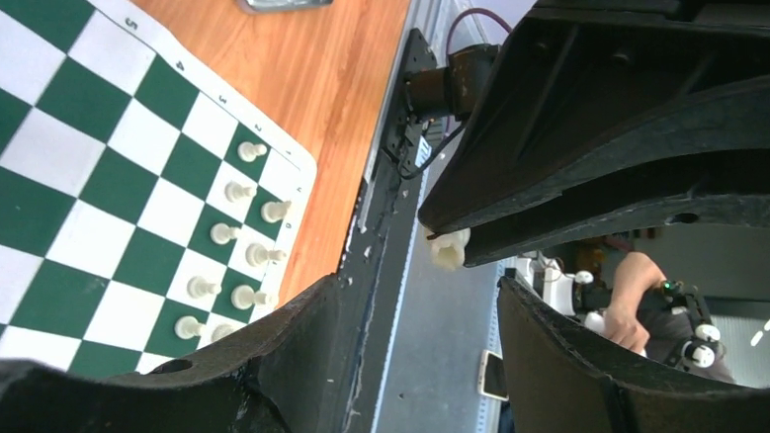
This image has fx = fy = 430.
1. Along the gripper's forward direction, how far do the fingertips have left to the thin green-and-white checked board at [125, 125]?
about 14.3 centimeters
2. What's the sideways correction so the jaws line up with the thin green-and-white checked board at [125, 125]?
left by 18.9 centimeters
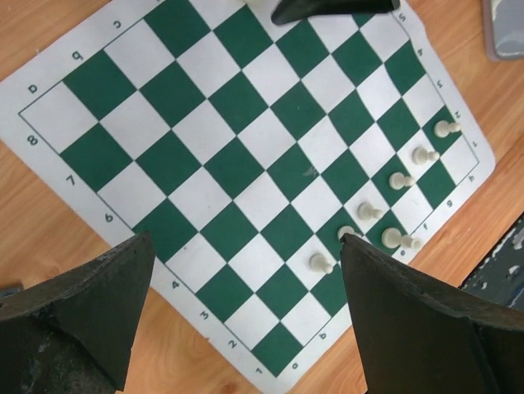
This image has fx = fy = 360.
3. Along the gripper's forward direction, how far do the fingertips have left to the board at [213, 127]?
about 14.3 centimeters
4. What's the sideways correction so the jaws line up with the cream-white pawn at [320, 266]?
right by 6.3 centimeters
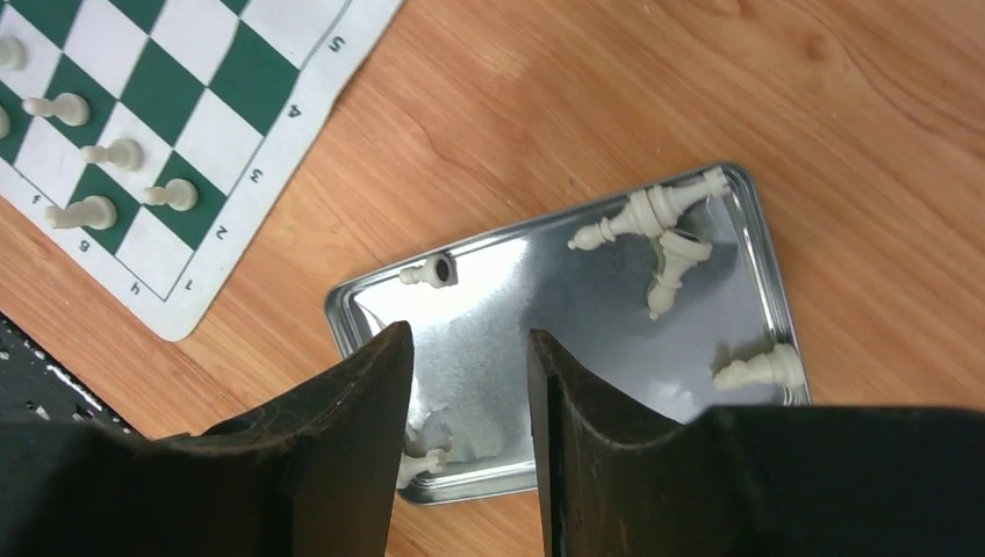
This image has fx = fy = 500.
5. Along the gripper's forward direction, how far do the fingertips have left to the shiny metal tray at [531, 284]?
about 5.7 centimeters
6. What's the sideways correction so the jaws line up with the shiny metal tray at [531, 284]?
right by 2.5 centimeters
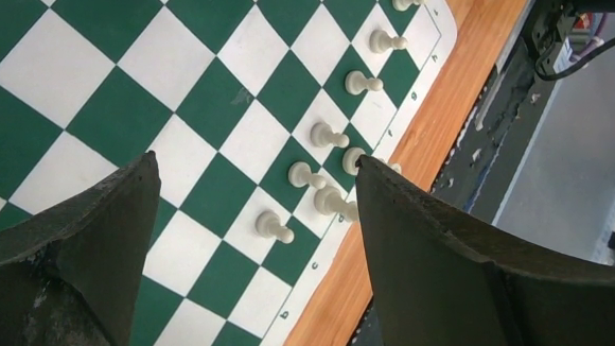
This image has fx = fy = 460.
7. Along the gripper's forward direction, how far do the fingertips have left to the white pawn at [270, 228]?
about 3.6 centimeters
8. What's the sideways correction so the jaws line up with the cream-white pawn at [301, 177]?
right by 2.6 centimeters
